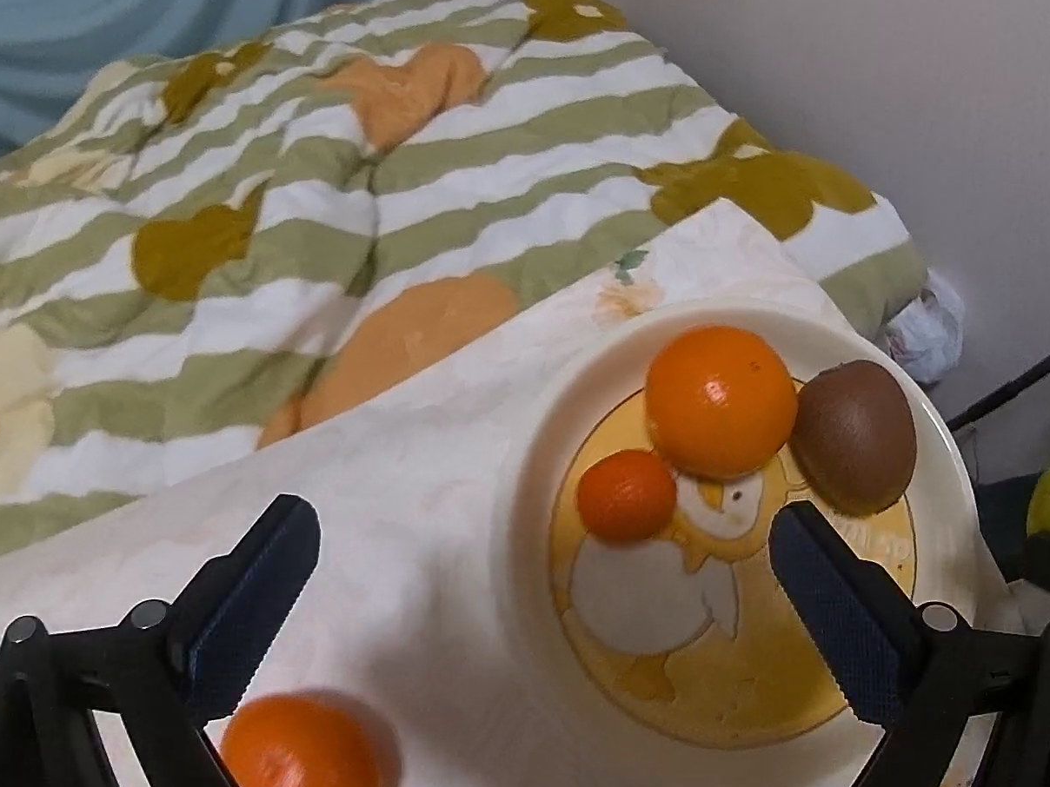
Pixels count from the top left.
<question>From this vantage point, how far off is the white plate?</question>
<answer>The white plate is at a depth of 181 millimeters.</answer>
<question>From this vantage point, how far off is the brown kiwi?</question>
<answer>The brown kiwi is at a depth of 178 millimeters.</answer>
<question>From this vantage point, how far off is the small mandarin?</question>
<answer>The small mandarin is at a depth of 173 millimeters.</answer>
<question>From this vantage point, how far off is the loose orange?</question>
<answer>The loose orange is at a depth of 113 millimeters.</answer>
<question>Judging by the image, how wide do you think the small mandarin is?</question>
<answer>The true width of the small mandarin is 35 millimeters.</answer>
